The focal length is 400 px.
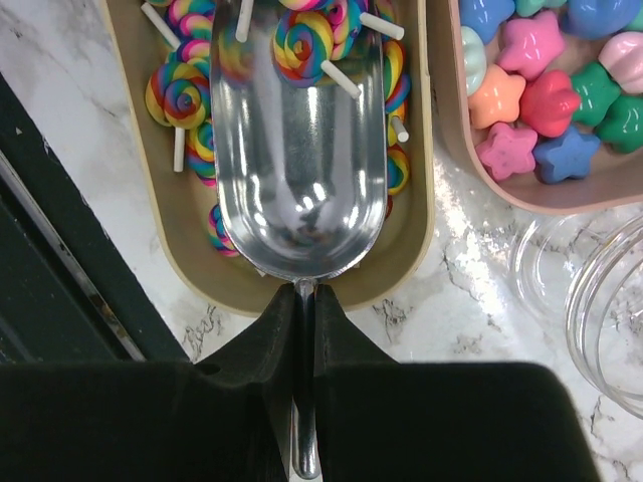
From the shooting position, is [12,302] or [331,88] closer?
[331,88]

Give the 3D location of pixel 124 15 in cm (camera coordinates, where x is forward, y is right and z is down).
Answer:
(13.8, -7.1, -8.1)

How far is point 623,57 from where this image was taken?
139 millimetres

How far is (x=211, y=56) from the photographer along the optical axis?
12.9 cm

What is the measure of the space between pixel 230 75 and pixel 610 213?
17.6cm

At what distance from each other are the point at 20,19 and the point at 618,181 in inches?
9.90

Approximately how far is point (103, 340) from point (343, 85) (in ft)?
0.627

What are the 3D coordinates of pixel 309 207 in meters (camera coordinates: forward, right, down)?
(0.130, -0.005, -0.012)

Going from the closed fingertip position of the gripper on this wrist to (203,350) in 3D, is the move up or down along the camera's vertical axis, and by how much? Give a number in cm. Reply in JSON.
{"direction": "down", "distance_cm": 4.0}

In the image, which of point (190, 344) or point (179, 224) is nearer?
point (179, 224)

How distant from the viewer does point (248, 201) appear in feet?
0.431

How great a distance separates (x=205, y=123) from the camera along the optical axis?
155 mm

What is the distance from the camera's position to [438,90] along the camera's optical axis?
0.148 metres

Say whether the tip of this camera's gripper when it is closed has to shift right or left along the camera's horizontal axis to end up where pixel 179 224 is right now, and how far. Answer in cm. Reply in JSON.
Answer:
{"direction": "left", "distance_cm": 5.3}

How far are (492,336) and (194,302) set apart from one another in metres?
0.157

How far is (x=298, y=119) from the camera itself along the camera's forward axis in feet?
0.421

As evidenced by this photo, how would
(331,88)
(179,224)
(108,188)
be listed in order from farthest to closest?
(108,188) → (179,224) → (331,88)

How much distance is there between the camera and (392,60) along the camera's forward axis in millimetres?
137

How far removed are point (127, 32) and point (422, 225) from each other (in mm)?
127

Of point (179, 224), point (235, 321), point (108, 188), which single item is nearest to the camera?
point (179, 224)

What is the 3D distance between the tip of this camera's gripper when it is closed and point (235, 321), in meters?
0.075

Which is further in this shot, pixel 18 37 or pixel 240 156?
pixel 18 37

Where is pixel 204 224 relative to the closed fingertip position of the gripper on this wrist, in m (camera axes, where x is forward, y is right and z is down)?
(0.027, -0.047, -0.028)

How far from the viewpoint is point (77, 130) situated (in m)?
0.179

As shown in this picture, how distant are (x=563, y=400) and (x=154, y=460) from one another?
1.35 inches

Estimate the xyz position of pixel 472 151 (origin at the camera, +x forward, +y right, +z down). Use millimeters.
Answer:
(130, 49, -30)

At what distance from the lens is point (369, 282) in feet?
0.542
